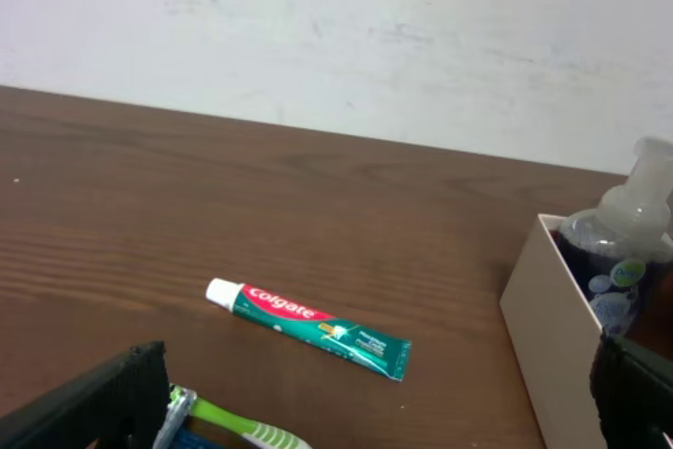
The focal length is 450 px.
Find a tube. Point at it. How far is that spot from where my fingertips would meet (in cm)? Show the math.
Where the fingertips would meet: at (367, 361), depth ≈ 9.5 cm
Tube: at (376, 351), depth ≈ 29.7 cm
Forward = object depth - fingertip depth = 29.7 - 9.5 = 20.2 cm
Right of the fingertips ≈ 0.3 cm
Down from the fingertips ≈ 6.5 cm
Total distance = √(forward² + right² + down²) = √(20.2² + 0.3² + 6.5²) = 21.2 cm
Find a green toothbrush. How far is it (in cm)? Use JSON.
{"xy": [206, 410], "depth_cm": 24.4}
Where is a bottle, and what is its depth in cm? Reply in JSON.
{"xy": [619, 251], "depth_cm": 28.4}
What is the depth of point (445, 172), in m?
0.569
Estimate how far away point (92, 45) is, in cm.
52.9
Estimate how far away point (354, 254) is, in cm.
39.6
